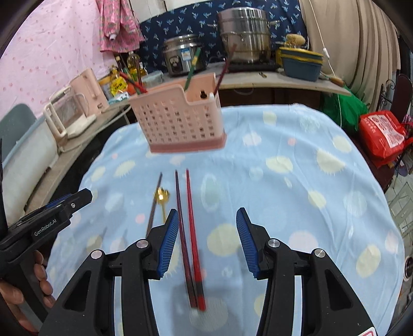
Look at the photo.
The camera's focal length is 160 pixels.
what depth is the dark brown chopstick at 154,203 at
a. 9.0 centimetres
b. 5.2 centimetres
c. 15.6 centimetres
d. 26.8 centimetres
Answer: d.
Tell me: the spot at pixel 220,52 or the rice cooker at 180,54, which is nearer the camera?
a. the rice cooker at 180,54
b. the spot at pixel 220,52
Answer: a.
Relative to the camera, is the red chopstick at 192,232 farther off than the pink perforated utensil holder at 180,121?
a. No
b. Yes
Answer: a.
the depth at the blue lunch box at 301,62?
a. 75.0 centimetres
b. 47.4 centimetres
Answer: b.
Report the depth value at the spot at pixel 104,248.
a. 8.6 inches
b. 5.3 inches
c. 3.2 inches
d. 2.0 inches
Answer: a.
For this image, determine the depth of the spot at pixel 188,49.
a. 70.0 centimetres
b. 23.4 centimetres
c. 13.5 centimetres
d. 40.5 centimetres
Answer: a.
